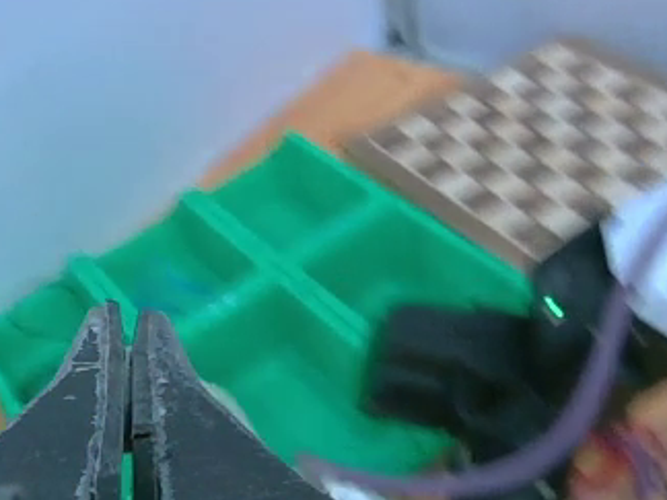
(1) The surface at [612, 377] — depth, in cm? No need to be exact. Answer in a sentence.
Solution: The distance between the lens and the surface at [612, 377] is 44 centimetres.
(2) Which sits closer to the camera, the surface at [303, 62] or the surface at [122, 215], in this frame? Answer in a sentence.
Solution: Weighing the surface at [303, 62] against the surface at [122, 215] for camera distance, the nearer is the surface at [122, 215].
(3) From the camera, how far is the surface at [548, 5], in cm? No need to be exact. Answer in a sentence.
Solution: The camera sees the surface at [548, 5] at a depth of 101 centimetres.
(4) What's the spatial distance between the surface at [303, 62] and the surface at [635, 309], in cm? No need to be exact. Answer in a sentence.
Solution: The vector from the surface at [303, 62] to the surface at [635, 309] has a length of 67 centimetres.
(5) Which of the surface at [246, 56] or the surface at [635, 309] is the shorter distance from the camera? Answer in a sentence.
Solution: Checking the surface at [246, 56] against the surface at [635, 309], the one with less depth is the surface at [635, 309].
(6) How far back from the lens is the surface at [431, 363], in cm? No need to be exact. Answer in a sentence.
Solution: The surface at [431, 363] appears at a camera distance of 48 centimetres.
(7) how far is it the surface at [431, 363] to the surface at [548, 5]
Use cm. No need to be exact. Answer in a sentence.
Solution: The surface at [431, 363] and the surface at [548, 5] are 64 centimetres apart.
